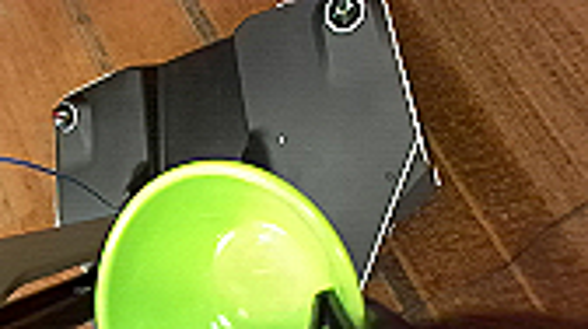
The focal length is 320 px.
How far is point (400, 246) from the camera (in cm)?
67.4
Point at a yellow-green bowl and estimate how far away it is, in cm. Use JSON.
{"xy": [222, 250], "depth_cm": 16.4}
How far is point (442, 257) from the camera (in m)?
0.651
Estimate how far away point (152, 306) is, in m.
0.146
